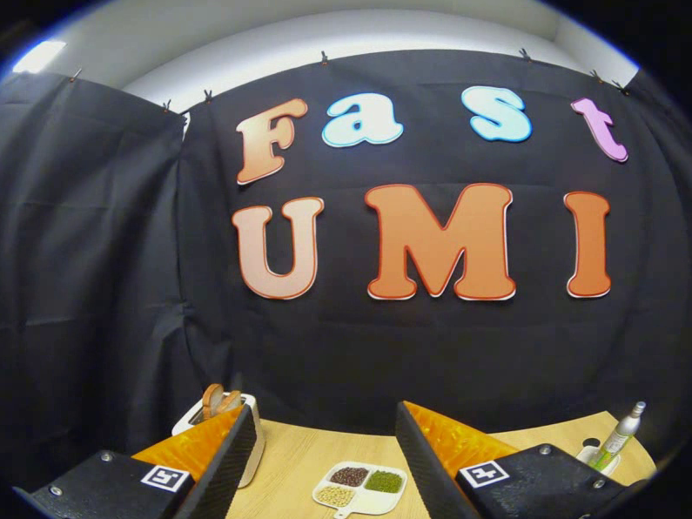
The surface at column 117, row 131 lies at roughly 0.642 meters from the camera.
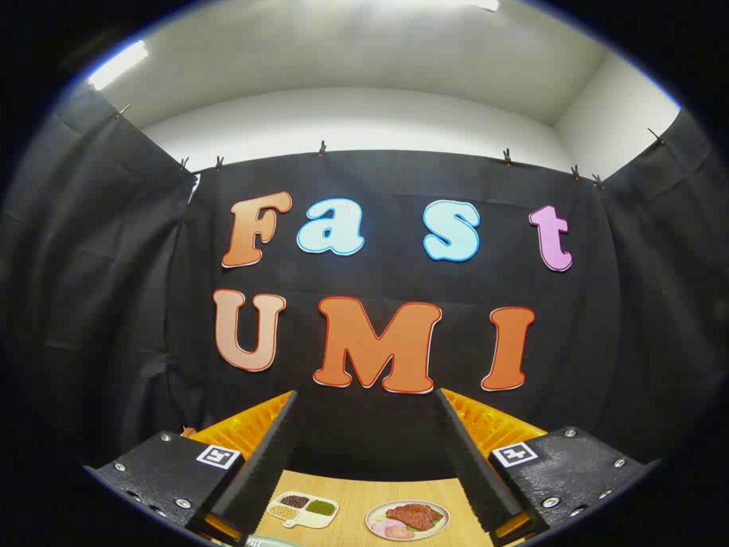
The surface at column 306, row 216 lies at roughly 0.842 meters from the camera.
